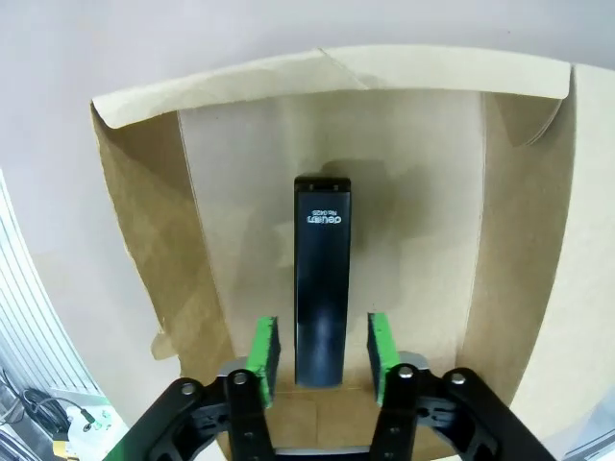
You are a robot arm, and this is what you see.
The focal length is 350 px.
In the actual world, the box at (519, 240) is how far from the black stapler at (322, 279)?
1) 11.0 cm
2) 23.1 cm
1

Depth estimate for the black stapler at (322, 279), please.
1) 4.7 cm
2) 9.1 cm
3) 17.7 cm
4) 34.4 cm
3

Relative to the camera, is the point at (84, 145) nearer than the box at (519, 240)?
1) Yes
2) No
2

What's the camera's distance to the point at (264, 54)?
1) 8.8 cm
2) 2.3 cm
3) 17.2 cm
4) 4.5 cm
3

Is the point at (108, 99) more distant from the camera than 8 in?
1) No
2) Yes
1

